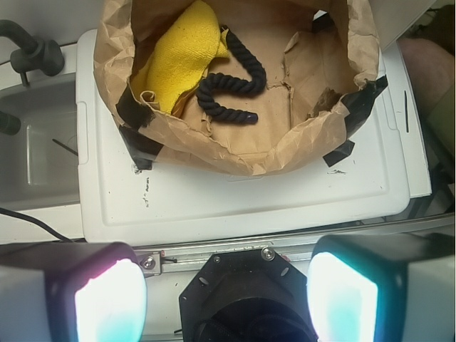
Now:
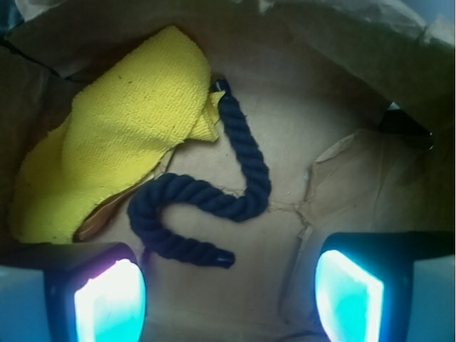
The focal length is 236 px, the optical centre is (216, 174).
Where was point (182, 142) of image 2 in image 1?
[213, 59]
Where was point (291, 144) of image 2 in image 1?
[271, 52]
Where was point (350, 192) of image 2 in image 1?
[307, 66]
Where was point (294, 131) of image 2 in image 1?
[271, 45]
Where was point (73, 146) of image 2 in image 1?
[153, 71]
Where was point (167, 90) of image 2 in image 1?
[202, 31]
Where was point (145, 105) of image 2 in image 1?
[192, 40]
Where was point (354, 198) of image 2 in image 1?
[310, 69]
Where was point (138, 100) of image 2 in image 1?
[188, 39]
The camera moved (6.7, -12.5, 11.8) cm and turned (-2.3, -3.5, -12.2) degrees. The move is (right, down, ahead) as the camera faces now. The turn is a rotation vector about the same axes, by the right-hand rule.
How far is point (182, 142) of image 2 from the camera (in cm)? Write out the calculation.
Same point in image 1: (213, 59)
Lens distortion: small
With the camera's turn undone = (213, 59) rotated by (2.3, 3.5, 12.2) degrees = (253, 50)
Shift in y = 50 - 142 = -92 px
Pixels from centre = 50 - 174 = -124 px
Depth = (focal length * move down - pixels from centre * move ahead) / shift = (236 * (-12.5) - (-124) * 11.8) / (-92) = (-2950 - (-1463.2)) / (-92) = -1486.8 / (-92) = 16.2 cm
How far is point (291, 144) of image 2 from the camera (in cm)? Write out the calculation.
Same point in image 1: (271, 52)
Lens distortion: small
With the camera's turn undone = (271, 52) rotated by (2.3, 3.5, 12.2) degrees = (314, 54)
Shift in y = 54 - 144 = -90 px
Pixels from centre = 54 - 174 = -120 px
Depth = (focal length * move down - pixels from centre * move ahead) / shift = (236 * (-12.5) - (-120) * 11.8) / (-90) = (-2950 - (-1416)) / (-90) = -1534 / (-90) = 17.0 cm
